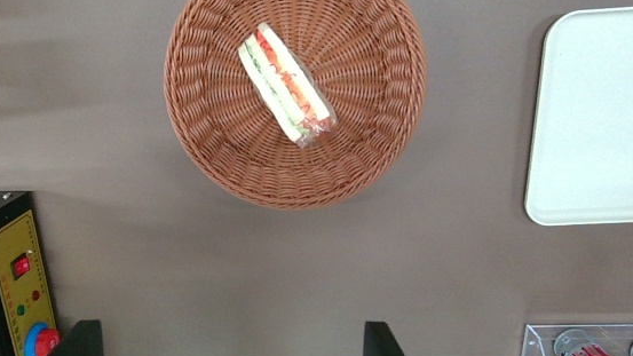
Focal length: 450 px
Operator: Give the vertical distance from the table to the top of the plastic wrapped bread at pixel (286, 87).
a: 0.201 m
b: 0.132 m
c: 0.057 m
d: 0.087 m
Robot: b
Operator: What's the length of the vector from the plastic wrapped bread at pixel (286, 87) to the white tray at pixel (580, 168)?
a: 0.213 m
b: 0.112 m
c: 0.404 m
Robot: c
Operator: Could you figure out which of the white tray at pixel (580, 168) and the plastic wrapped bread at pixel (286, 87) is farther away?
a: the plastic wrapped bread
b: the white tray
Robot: b
